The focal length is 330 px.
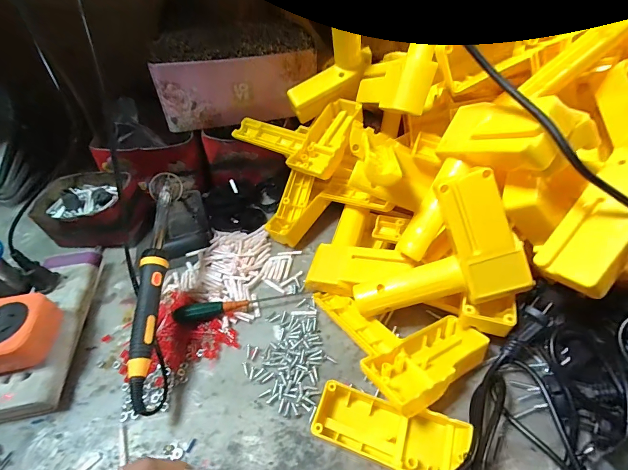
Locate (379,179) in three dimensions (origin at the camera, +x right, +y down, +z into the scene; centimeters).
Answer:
(5.2, -4.5, 26.7)

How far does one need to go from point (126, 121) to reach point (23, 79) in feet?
0.576

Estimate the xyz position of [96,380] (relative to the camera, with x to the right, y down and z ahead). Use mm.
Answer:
(-201, 135, 310)

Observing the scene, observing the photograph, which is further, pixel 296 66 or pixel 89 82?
pixel 89 82

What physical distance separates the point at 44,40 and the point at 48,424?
0.421 m

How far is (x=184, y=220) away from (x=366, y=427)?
323mm

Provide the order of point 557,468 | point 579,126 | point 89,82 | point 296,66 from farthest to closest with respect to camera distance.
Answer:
point 89,82, point 296,66, point 557,468, point 579,126

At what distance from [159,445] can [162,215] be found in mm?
209

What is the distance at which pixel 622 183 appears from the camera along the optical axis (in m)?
0.235

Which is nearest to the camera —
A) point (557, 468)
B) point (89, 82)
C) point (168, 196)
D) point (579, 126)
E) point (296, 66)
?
point (579, 126)

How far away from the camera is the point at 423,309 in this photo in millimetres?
351

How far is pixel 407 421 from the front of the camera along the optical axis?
273 millimetres

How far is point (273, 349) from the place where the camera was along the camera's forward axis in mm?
326

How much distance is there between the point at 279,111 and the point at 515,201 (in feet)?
1.068

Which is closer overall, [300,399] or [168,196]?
[300,399]

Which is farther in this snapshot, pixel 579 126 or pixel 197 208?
pixel 197 208

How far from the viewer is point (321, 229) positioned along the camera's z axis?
17.15 inches

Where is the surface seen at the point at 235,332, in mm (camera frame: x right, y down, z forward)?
(-80, 100, 342)

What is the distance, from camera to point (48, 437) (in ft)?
0.918

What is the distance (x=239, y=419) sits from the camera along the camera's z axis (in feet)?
0.944

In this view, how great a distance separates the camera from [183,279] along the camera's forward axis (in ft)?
1.259

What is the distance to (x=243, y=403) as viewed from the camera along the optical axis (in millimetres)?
296

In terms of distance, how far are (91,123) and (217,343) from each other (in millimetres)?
403
